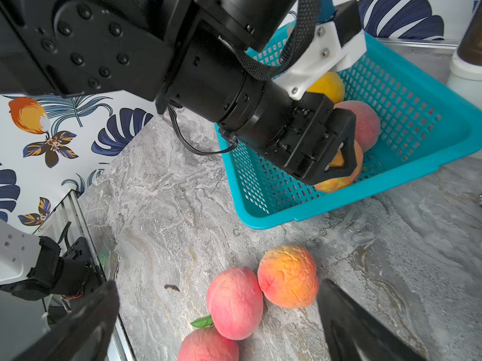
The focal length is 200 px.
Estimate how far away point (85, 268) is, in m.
0.431
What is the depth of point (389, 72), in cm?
26.2
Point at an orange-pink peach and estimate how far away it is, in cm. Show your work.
Pixel: (286, 277)
Edge pixels: (258, 282), (316, 272)
Apparent size = sqrt((316 - 258)^2 + (282 - 272)^2) = 59 px
True size ≈ 6.9 cm
Depth = focal length * true size / apparent size = 200 * 6.9 / 59 = 23.4 cm
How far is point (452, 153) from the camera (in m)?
0.189
